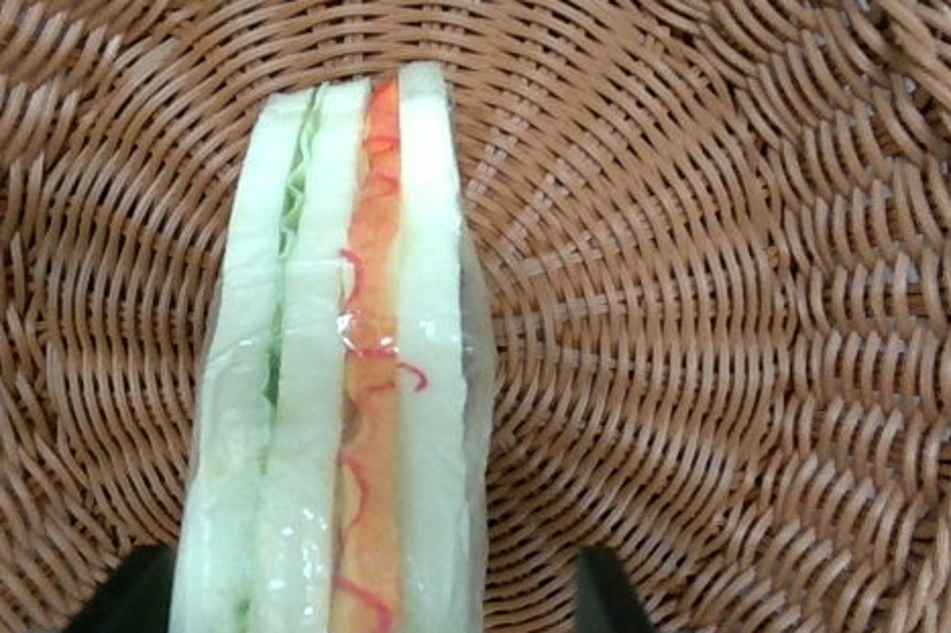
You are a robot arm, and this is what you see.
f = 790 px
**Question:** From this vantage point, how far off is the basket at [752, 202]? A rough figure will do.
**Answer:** 21cm

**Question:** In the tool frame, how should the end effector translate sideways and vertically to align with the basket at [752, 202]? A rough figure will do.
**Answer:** Right: 10cm / up: 7cm

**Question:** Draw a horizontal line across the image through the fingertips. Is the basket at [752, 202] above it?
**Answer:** Yes

